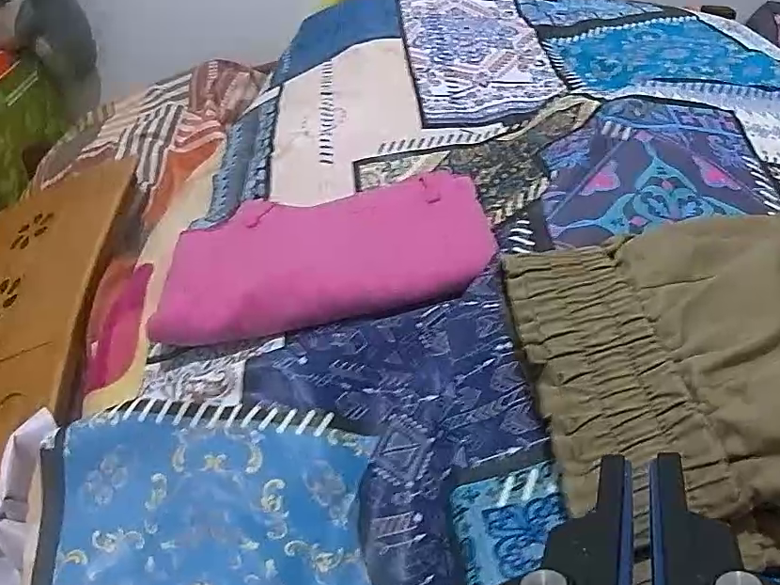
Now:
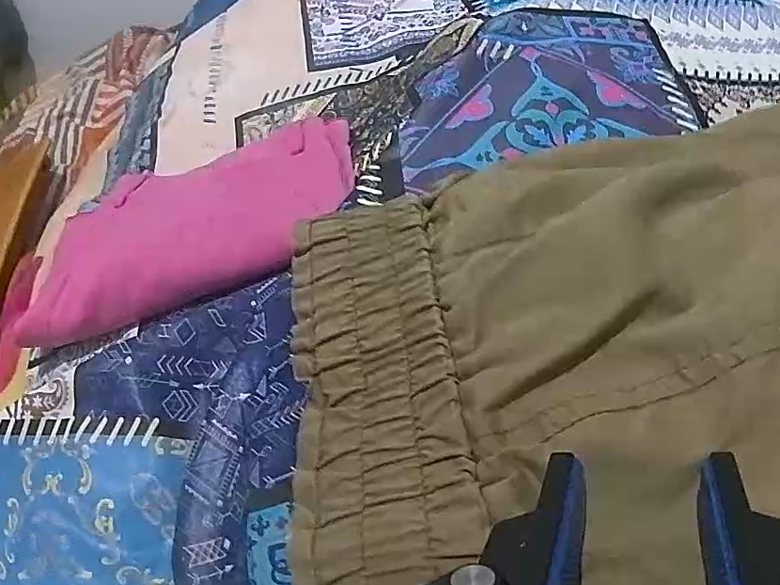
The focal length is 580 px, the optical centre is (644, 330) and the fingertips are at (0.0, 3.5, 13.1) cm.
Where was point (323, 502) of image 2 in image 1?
[584, 456]
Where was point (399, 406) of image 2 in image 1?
[628, 381]
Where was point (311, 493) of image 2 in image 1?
[572, 450]
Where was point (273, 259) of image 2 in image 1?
[432, 290]
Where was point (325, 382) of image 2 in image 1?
[558, 365]
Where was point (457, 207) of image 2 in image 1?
[634, 256]
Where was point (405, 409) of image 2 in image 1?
[634, 383]
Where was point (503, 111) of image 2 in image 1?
[628, 185]
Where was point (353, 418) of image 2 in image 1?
[590, 392]
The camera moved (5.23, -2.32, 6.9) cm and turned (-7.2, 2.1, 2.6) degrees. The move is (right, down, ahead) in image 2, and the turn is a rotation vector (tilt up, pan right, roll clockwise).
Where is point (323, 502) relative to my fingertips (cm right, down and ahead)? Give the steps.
Match in image 1: (584, 456)
Lens distortion: too large to triangulate
Depth by eye ≈ 12.3 cm
Right of the camera ≈ -7.9 cm
Down from the camera ≈ 4.3 cm
Offset = (right, down, depth) - fingertips = (-7.9, 4.3, 12.3) - (0.0, 3.5, 13.1) = (-7.9, 0.8, -0.8) cm
Would closing now pinch that exact spot? no
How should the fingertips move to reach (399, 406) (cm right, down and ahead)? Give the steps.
Match in image 1: (628, 381)
Lens distortion: too large to triangulate
Depth by eye ≈ 14.5 cm
Right of the camera ≈ -6.6 cm
Down from the camera ≈ 2.1 cm
Offset = (right, down, depth) - fingertips = (-6.6, 2.1, 14.5) - (0.0, 3.5, 13.1) = (-6.6, -1.4, 1.4) cm
Would closing now pinch that exact spot? no
